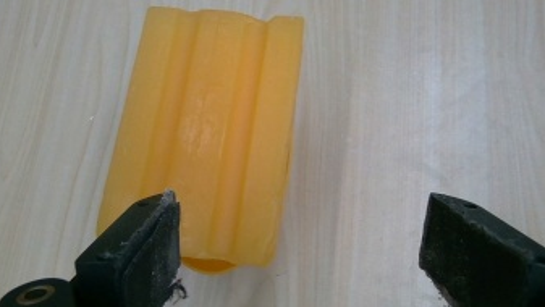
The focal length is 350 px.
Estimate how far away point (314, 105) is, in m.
0.233
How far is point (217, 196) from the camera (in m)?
0.136
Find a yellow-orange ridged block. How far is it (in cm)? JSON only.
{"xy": [204, 139], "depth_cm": 14.0}
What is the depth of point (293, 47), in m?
0.146
